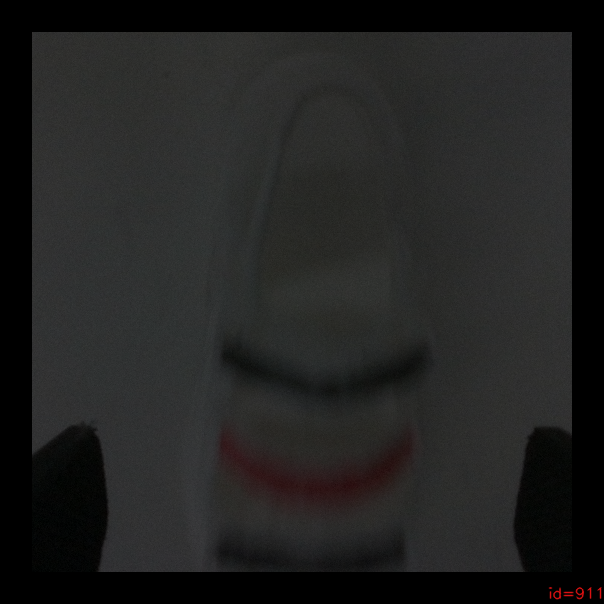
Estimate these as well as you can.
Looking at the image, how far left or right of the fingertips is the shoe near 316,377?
right: 0.4 cm
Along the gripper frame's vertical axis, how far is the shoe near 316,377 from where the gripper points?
up: 0.1 cm
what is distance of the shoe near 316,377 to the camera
about 15.8 cm
